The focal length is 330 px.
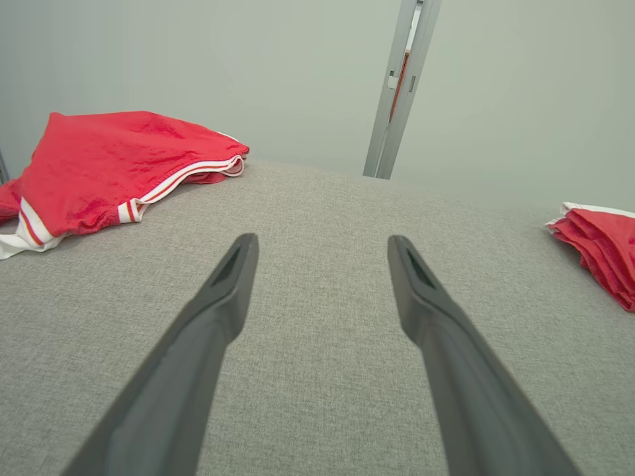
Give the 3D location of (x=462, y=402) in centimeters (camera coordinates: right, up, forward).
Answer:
(2.7, -3.1, 6.2)

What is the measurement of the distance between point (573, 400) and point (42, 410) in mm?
338

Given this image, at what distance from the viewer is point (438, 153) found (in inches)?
32.36

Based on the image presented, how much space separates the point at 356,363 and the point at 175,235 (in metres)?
0.201

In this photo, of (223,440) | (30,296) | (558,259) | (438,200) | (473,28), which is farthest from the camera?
(473,28)

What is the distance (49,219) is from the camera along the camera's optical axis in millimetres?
266

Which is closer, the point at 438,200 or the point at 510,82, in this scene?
the point at 438,200

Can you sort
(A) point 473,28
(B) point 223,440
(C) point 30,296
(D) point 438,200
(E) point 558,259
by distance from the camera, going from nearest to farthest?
(B) point 223,440
(C) point 30,296
(E) point 558,259
(D) point 438,200
(A) point 473,28

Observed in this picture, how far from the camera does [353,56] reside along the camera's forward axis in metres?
0.708

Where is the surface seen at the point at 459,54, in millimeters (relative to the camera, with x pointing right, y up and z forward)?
(314, 407, 699)

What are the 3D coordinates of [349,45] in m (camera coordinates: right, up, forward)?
(0.071, 0.425, 0.695)

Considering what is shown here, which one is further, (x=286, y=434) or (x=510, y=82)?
(x=510, y=82)

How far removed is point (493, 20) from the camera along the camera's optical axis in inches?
26.13

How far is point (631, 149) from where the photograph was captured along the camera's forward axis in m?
0.808

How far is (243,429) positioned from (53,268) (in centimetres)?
20.3

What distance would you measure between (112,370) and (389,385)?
17.6cm

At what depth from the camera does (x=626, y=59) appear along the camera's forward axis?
2.282 ft

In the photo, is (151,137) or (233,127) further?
(233,127)

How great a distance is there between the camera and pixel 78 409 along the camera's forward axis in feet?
0.589

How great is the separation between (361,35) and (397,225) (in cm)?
53.0

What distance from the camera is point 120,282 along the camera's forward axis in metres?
0.250

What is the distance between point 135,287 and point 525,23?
2.871 ft

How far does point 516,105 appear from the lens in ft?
2.481
